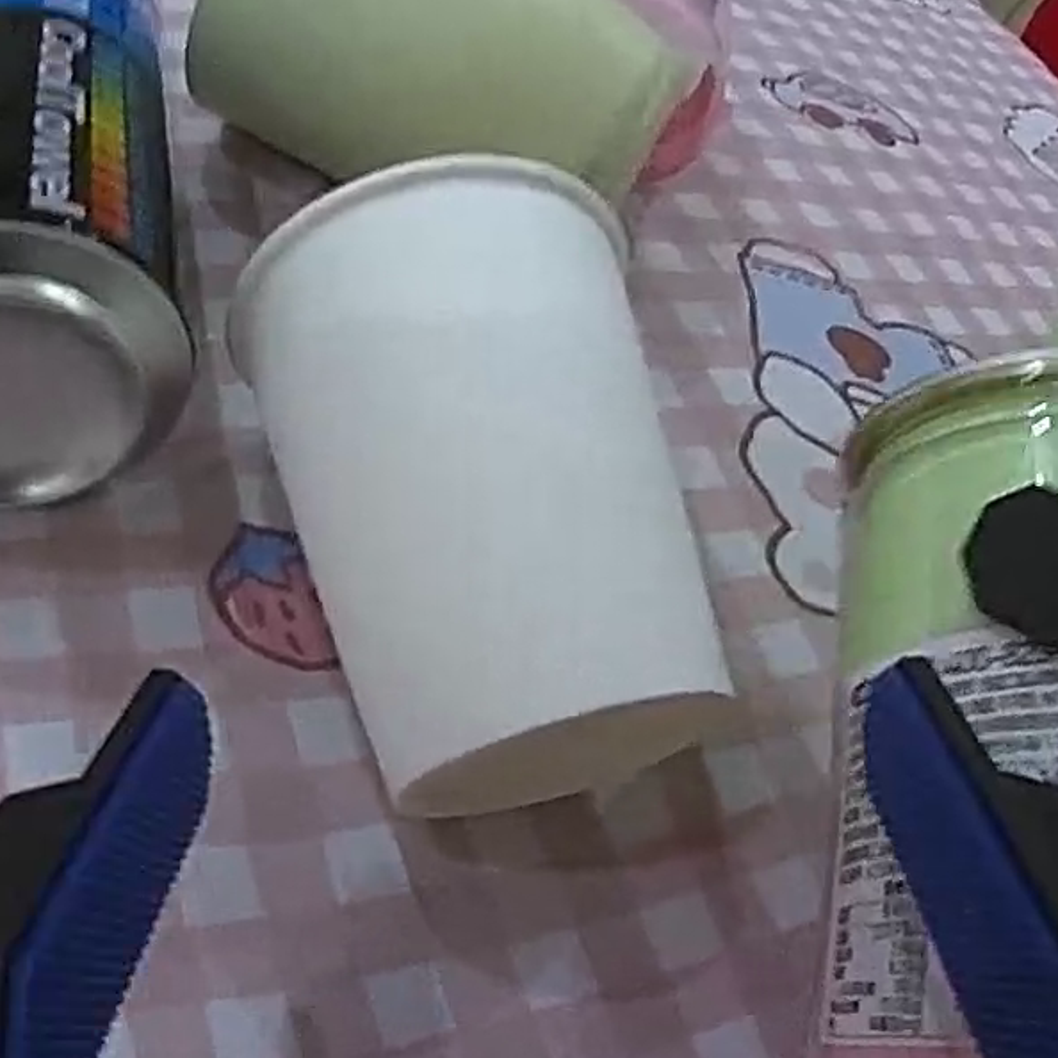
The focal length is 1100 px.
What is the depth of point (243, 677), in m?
0.18
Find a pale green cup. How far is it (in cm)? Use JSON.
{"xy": [378, 22], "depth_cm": 23.1}
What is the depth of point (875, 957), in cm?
11.9
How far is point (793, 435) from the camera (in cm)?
27.1
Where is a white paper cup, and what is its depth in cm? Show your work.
Position in the image: (428, 335)
Edges: (296, 526), (664, 438)
Span in the image = sqrt((664 - 296)**2 + (526 - 438)**2) = 378 px
True span ~ 5.7 cm
Distance from the camera = focal length * true span / span in the image = 1100 * 5.7 / 378 = 16.6 cm
